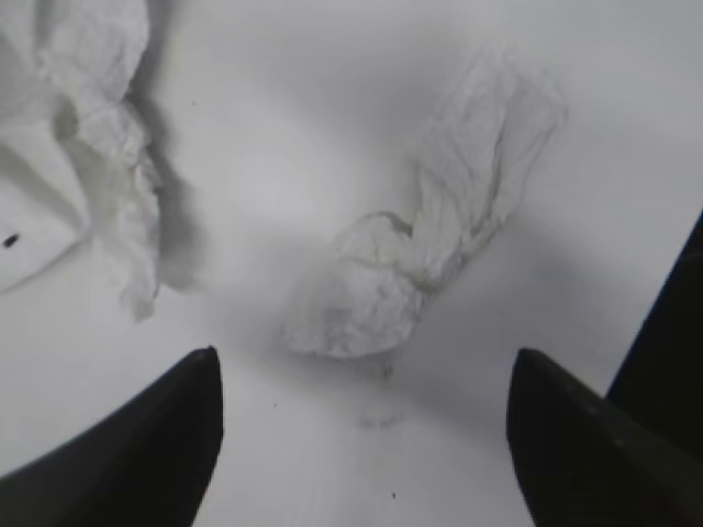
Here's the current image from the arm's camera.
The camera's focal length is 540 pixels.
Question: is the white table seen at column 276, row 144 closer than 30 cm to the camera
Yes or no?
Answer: Yes

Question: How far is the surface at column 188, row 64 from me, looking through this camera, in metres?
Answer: I'd say 0.198 m.

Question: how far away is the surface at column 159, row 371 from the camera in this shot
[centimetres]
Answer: The surface at column 159, row 371 sits about 20.7 cm away.

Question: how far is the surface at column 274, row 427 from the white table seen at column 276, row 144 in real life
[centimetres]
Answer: Roughly 10.9 cm.

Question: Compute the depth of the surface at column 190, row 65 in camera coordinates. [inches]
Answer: 7.8 in.

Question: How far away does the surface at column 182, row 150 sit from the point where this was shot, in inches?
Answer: Somewhere near 7.9 in.

